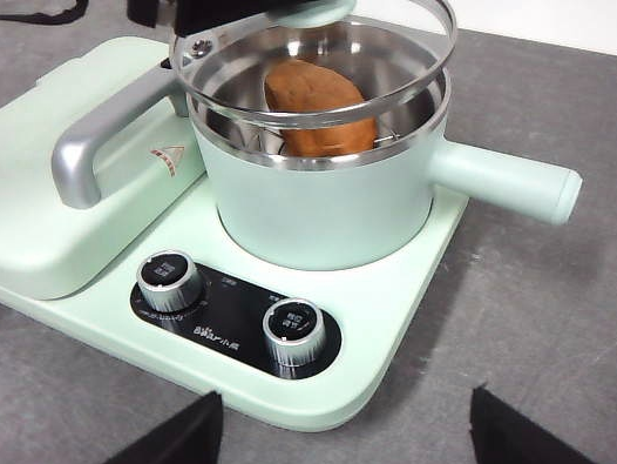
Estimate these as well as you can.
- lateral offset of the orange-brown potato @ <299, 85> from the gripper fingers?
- Left: 2.7 centimeters
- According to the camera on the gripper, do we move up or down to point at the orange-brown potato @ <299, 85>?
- Up
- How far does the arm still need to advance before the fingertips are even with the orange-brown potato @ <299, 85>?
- 24.3 centimeters
